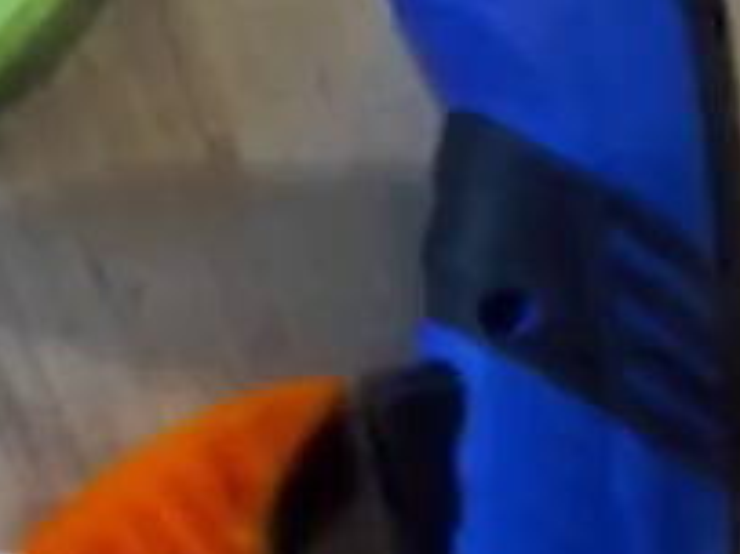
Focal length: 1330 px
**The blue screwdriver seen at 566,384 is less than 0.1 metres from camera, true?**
no

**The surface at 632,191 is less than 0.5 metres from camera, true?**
yes

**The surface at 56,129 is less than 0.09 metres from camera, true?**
no

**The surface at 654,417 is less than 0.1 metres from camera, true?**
no

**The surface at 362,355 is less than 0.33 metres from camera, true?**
yes

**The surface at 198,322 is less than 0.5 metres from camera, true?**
yes

